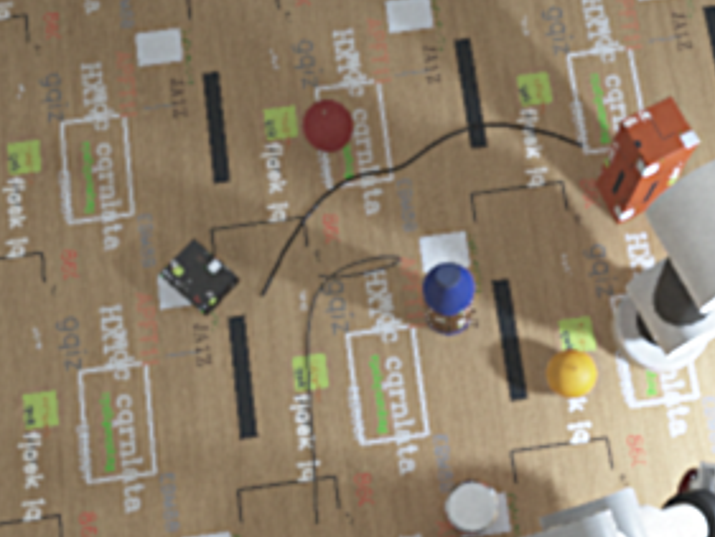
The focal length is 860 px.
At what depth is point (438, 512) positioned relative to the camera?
1.134m

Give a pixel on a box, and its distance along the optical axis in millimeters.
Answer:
[199, 276], 1250 millimeters

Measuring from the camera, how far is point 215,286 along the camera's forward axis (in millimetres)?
1243

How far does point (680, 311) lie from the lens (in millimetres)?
947

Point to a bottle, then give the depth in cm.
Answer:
[449,299], 108.1 cm

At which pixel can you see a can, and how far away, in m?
(472, 507), 1.015 m

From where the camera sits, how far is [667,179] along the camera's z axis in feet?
3.758

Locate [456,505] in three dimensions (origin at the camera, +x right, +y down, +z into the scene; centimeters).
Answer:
(12.3, 29.0, 101.8)

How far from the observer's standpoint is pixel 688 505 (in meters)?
0.828

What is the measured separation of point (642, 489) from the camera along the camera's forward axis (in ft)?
3.655

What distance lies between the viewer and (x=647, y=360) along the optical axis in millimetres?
1136

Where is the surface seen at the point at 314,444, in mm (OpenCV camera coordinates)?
(-57, 245, 1180)

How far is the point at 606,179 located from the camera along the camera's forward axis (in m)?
1.206
